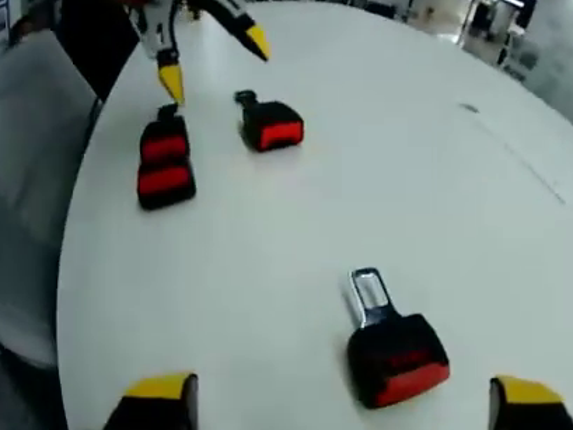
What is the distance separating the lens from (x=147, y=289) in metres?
0.187

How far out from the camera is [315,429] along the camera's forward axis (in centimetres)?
12.8

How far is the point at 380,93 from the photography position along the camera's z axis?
0.426 metres

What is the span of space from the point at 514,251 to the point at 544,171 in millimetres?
237

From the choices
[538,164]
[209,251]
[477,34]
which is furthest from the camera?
[477,34]

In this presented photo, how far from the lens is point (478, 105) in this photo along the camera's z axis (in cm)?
46.2

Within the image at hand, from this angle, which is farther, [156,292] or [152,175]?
[152,175]

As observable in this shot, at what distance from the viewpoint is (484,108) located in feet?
1.502

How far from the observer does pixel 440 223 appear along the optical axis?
0.234 metres

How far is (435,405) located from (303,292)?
0.112m

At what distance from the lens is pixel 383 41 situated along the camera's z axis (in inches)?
29.72

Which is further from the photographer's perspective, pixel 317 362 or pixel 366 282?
pixel 366 282

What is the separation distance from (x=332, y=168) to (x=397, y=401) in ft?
0.689

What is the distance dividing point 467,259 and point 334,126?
21.2 centimetres

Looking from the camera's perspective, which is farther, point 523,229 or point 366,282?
point 523,229

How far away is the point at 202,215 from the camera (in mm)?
235

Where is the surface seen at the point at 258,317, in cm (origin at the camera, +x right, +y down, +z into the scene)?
(-1.8, 6.3, 17.6)

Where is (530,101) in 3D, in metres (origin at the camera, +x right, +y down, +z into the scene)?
(0.684, -0.366, 0.601)

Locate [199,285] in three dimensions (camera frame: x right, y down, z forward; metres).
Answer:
(-0.060, 0.046, 0.191)

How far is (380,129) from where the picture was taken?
0.339 meters

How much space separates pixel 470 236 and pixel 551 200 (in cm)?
19.4

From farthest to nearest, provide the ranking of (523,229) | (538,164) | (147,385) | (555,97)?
(555,97) → (538,164) → (523,229) → (147,385)

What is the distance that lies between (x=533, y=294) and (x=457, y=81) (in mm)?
561
